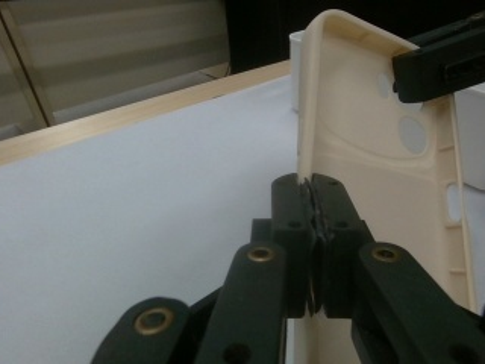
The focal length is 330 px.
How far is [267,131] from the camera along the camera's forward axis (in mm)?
400

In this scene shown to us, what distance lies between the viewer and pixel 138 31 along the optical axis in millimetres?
1485

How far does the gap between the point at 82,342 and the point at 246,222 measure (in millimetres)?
139

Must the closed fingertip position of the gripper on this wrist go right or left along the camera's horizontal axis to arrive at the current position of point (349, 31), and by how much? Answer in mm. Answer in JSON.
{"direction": "right", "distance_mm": 30}

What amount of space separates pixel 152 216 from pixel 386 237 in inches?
7.84

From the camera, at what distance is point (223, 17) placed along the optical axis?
1.73 meters

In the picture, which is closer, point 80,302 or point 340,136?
point 340,136

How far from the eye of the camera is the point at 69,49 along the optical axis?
1347 millimetres

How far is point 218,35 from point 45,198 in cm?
165.5

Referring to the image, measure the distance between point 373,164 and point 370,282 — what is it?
0.354ft

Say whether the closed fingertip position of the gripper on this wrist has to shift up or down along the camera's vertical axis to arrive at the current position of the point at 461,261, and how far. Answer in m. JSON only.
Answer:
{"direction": "down", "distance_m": 0.034}

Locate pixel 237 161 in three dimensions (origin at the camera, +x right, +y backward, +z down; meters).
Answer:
(-0.005, -0.351, -0.022)

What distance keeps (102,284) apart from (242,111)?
280 mm

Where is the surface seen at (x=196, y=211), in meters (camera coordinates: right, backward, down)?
(-0.039, -0.292, 0.026)

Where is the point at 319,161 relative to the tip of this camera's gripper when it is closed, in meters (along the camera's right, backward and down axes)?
(0.013, -0.030, -0.017)

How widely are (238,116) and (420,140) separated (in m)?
0.28

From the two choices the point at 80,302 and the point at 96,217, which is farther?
the point at 96,217

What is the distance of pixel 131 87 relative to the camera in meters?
1.59

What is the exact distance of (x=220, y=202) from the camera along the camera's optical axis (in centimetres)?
30.0

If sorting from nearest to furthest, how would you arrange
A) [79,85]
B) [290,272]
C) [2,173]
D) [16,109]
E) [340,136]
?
[290,272], [340,136], [2,173], [16,109], [79,85]

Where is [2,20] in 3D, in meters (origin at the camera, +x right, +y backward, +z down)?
(-0.802, -1.182, -0.543)

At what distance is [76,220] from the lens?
0.29m

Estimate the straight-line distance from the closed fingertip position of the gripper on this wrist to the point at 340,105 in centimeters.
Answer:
6.9

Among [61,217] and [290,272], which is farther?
[61,217]

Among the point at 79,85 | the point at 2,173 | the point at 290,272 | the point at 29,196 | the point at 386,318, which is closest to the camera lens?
the point at 386,318

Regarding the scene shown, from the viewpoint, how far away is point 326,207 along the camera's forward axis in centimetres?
8.5

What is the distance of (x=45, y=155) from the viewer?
363 millimetres
